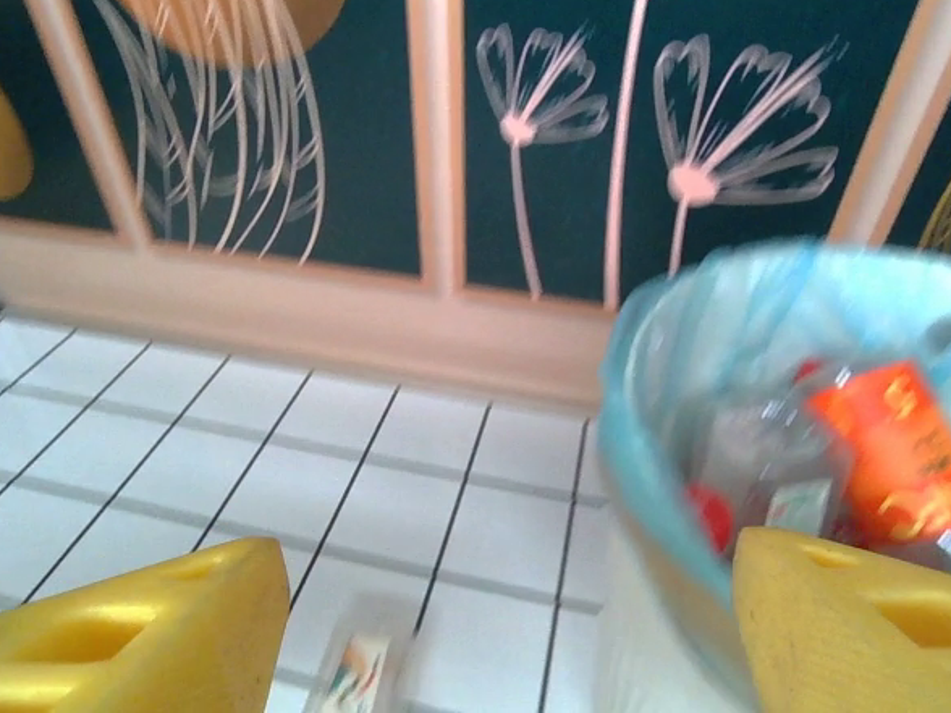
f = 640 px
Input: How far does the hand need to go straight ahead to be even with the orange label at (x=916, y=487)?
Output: 6.1 inches
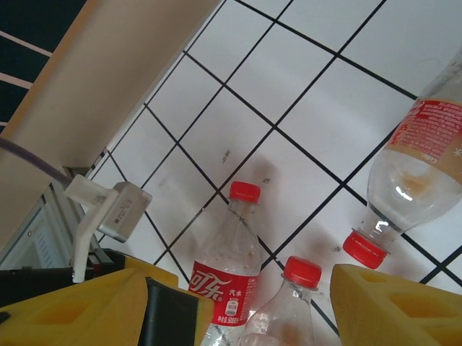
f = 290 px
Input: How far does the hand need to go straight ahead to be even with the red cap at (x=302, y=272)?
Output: 4.2 inches
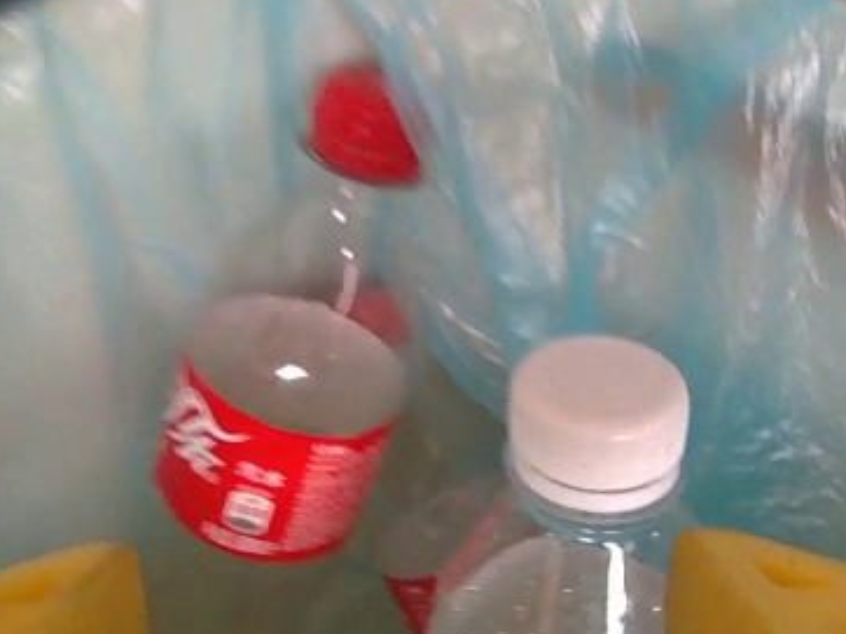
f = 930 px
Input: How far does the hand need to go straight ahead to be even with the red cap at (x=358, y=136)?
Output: 5.2 inches
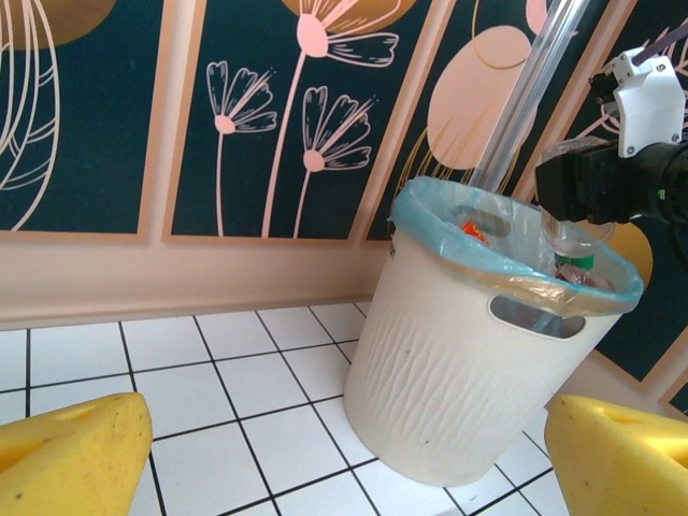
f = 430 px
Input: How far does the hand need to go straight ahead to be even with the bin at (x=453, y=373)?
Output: 10.1 inches
